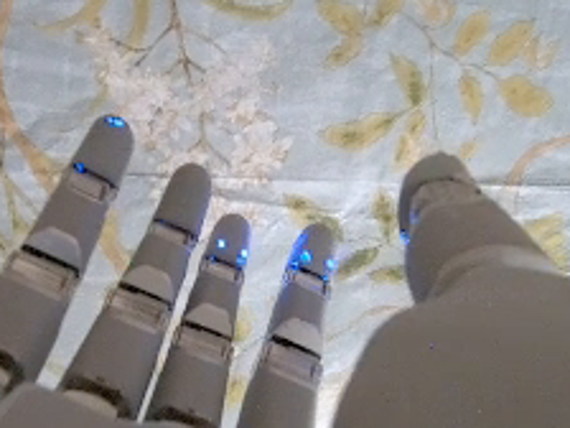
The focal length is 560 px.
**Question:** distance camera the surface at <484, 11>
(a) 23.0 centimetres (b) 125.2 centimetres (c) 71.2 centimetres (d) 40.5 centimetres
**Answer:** (d)

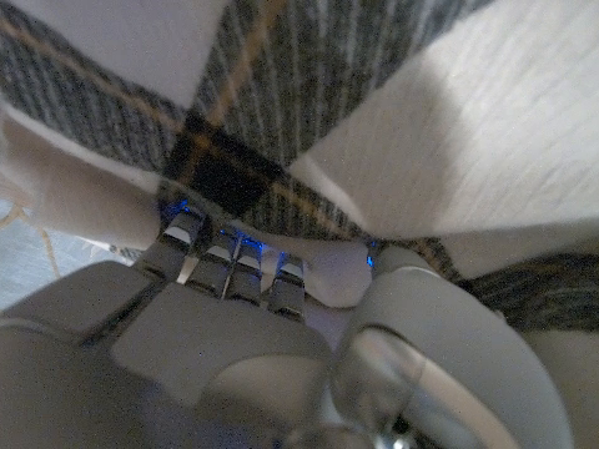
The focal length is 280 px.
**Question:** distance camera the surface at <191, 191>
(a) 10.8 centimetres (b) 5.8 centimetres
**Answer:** (a)

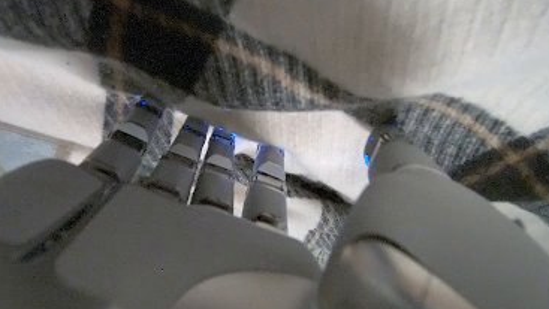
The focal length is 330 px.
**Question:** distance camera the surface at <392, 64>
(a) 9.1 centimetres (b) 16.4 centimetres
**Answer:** (a)

